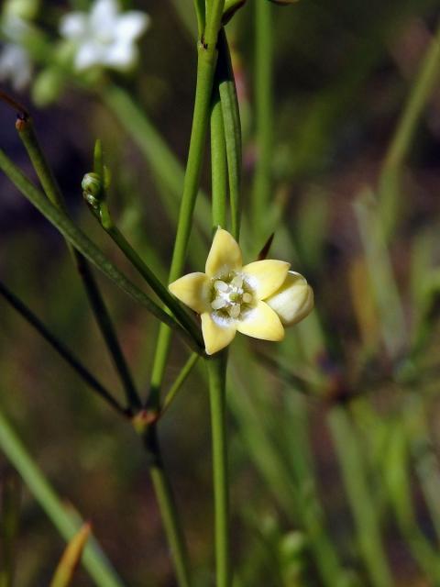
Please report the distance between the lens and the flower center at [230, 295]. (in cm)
9.8
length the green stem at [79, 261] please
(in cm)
2.6
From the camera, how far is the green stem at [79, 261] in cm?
10.2
